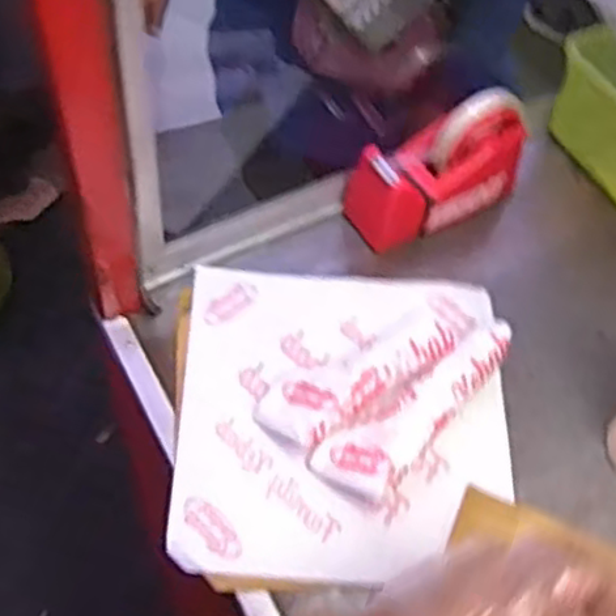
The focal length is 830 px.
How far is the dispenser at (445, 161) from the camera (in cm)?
73.3
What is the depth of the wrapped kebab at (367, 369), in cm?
65.2
